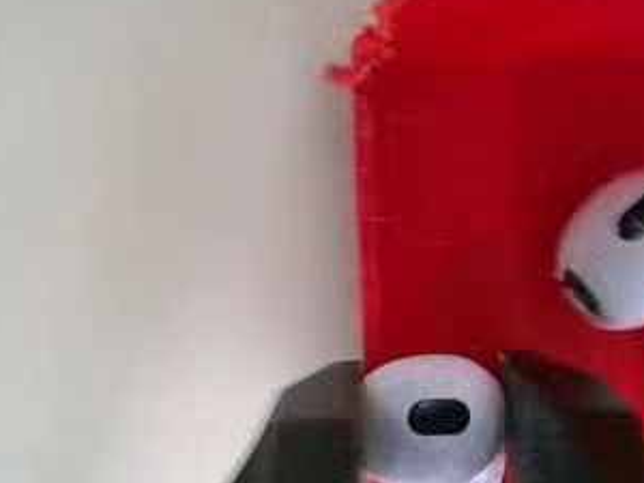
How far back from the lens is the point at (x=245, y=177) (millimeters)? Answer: 119
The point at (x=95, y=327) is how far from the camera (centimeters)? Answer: 12.1
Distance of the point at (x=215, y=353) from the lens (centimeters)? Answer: 12.0
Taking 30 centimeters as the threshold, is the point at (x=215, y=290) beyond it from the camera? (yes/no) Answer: No
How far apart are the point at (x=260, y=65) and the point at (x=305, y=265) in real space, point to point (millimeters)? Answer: 28
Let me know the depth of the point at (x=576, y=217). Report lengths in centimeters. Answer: 10.7
